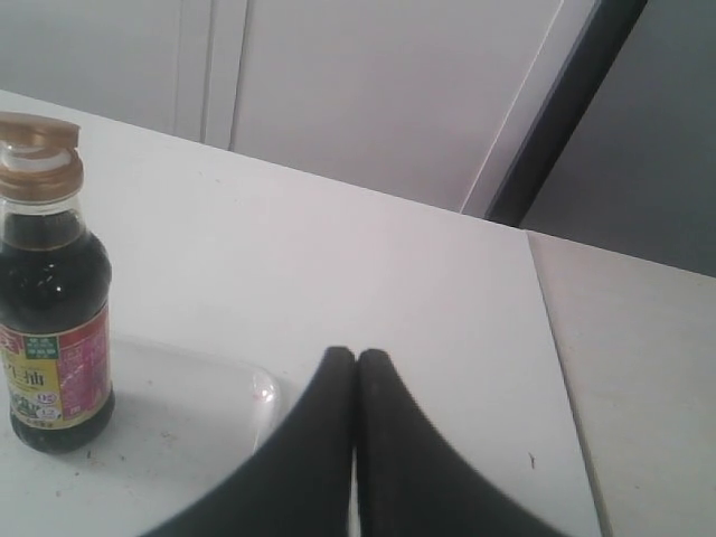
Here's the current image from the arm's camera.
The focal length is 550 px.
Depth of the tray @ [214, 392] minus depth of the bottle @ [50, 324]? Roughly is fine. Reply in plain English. 6 in behind.
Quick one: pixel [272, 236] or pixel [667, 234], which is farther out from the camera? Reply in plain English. Pixel [667, 234] is deeper.
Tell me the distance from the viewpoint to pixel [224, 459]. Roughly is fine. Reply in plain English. I'd say 17 in.
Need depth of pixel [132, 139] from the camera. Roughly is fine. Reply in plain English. 29 in or so.
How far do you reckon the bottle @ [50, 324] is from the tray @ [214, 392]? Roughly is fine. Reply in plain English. It's about 7 in.
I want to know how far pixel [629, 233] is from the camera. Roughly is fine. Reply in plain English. Estimated at 41 in.
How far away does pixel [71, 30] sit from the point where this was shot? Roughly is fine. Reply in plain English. Looks like 41 in.
